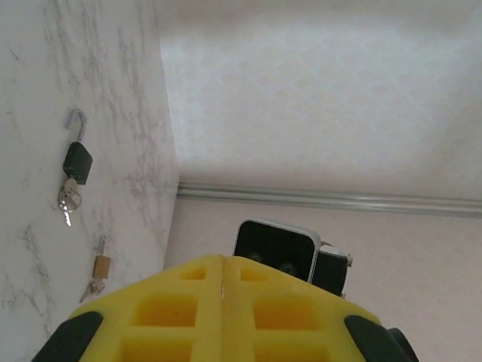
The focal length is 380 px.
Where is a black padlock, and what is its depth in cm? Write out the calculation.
Position in the image: (79, 159)
Opposite edges: (76, 181), (80, 111)
Apparent span = √((80 − 76)² + (181 − 111)²) = 70 px
Actual span ≈ 6.8 cm
Distance = focal length × actual span / apparent span = 380 × 6.8 / 70 = 36.9 cm
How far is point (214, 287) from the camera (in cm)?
7.3
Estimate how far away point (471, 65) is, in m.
0.628
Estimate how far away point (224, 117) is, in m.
0.798
